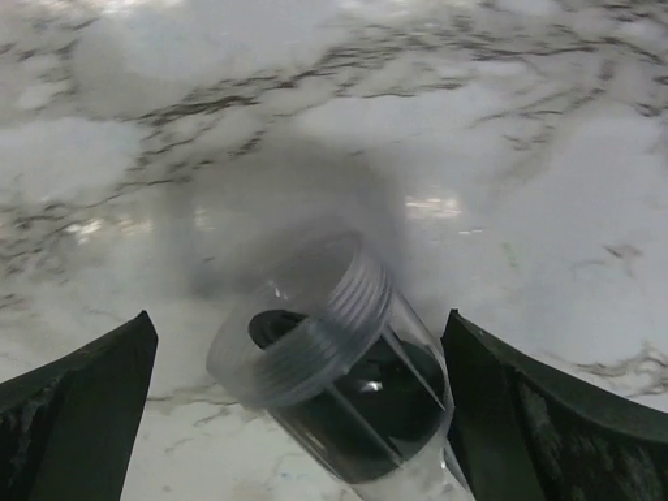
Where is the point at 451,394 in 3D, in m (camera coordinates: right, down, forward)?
(0.034, 0.042, 0.150)

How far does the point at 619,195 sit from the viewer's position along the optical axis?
0.567 ft

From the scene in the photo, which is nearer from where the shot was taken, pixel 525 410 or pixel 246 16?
pixel 525 410

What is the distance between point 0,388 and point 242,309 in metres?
0.09

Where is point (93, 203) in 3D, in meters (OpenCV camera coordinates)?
(-0.075, -0.015, 0.157)

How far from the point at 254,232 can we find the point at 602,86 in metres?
0.12

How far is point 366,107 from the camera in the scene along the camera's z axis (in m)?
0.15

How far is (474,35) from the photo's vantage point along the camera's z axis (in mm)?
148

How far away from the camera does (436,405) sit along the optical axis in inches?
5.71

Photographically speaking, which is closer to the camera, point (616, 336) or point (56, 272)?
point (56, 272)

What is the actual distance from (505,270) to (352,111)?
0.08m

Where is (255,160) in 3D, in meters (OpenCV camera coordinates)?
(-0.024, -0.027, 0.157)

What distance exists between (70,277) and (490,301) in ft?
0.48

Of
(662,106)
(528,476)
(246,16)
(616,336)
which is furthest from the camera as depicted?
(616,336)

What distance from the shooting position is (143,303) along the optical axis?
0.568 ft

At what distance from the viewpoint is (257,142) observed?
0.15 meters

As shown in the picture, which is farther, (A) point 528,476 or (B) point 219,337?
(B) point 219,337

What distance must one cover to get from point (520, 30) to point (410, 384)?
0.10 metres

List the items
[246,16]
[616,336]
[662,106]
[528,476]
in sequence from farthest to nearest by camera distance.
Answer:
[616,336] > [662,106] > [246,16] > [528,476]

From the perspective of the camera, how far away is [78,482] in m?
0.10

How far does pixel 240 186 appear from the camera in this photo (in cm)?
16.0

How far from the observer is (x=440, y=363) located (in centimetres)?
15.3

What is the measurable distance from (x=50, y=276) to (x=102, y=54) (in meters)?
0.07
